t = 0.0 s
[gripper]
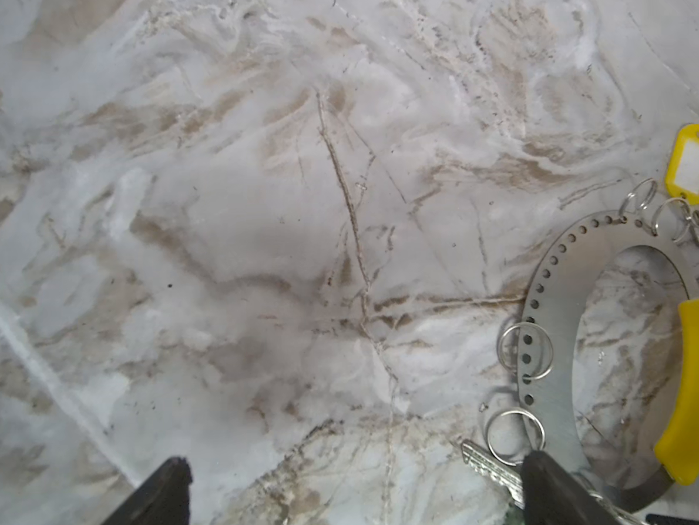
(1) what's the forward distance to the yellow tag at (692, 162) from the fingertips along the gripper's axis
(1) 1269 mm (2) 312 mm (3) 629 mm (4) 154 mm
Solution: (4) 154 mm
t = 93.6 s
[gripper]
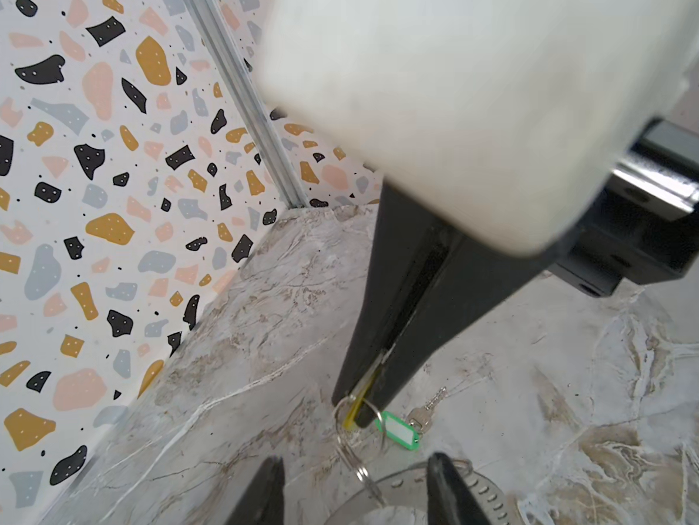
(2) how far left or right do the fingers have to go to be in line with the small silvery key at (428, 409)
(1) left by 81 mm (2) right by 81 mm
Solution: (2) right by 81 mm
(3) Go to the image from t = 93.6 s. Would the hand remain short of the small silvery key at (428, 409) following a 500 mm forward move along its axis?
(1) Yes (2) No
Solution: (2) No
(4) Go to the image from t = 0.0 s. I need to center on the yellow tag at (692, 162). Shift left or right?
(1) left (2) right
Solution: (2) right
